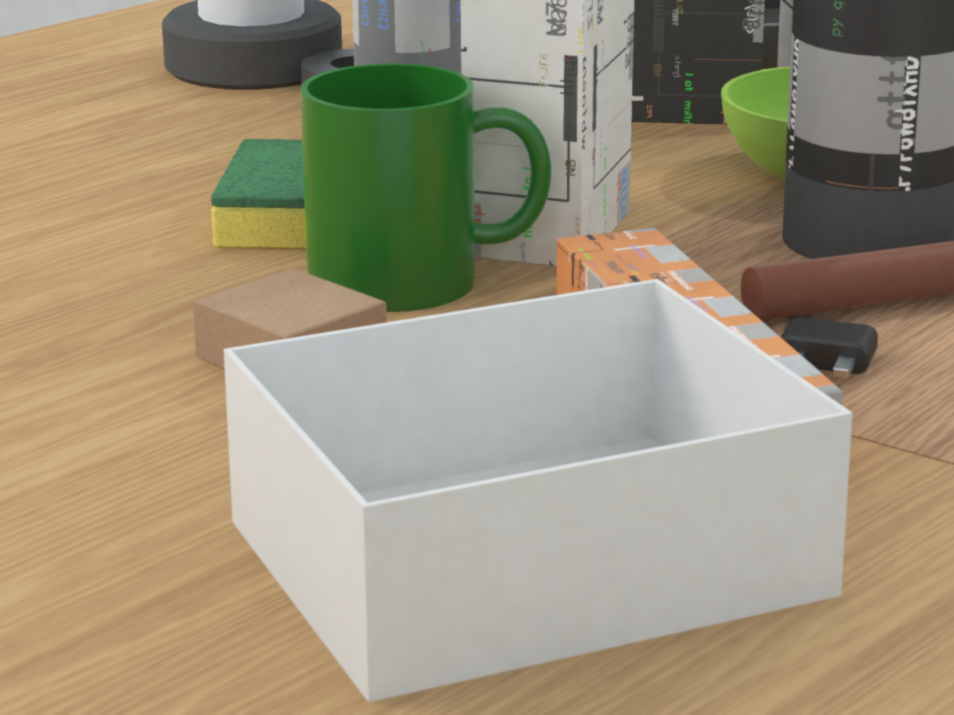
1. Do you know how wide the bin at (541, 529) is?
approx. 22.6 centimetres
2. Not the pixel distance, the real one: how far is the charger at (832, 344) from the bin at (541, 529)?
approx. 28.2 centimetres
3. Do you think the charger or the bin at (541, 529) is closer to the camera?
the bin
